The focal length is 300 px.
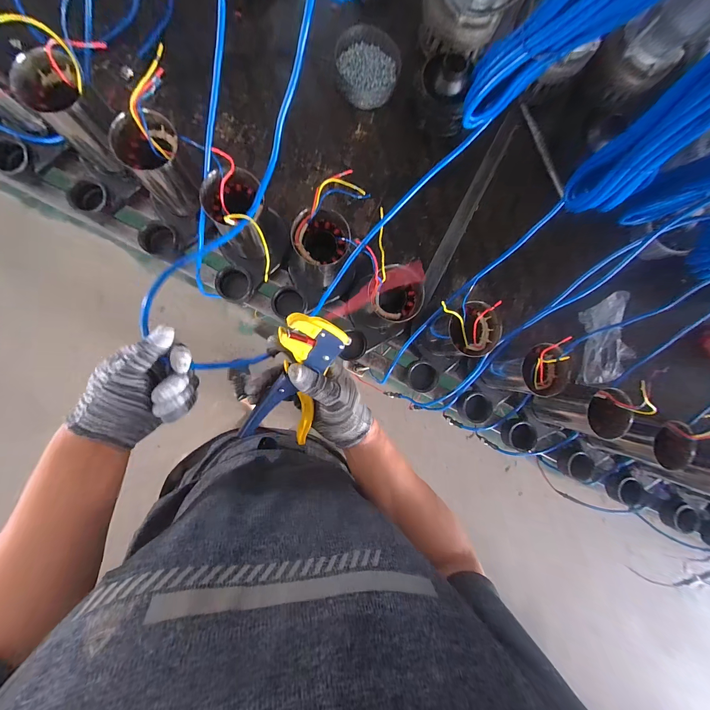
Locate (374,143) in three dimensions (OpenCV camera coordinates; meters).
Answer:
(0.042, -0.456, 0.641)

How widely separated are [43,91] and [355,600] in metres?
0.768

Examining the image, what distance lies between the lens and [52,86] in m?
0.449

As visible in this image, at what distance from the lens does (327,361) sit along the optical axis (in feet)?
1.091

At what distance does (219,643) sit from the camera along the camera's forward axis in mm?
174

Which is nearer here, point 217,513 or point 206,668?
point 206,668

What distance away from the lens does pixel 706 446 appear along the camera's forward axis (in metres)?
0.553

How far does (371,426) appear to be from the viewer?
1.234 ft

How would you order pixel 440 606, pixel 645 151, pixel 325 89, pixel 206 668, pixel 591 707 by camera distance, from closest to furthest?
pixel 206 668, pixel 440 606, pixel 645 151, pixel 325 89, pixel 591 707

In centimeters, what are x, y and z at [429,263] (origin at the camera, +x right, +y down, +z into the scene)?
(16.7, -20.4, 66.6)

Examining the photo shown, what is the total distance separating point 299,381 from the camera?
308 mm

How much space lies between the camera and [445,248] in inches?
26.19

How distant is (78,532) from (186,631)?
8.65 inches

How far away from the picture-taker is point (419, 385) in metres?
0.668

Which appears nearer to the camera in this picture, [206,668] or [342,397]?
[206,668]

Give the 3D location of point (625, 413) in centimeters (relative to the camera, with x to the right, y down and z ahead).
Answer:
(48.0, 10.4, 53.0)

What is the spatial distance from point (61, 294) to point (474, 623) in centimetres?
223.3

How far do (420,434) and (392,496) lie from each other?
3.725ft

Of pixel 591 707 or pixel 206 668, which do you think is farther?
pixel 591 707

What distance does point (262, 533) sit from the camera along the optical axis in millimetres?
268

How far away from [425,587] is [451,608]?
2.3 cm

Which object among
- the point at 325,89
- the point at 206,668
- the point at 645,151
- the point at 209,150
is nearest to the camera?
the point at 206,668

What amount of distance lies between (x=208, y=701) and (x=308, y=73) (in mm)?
882
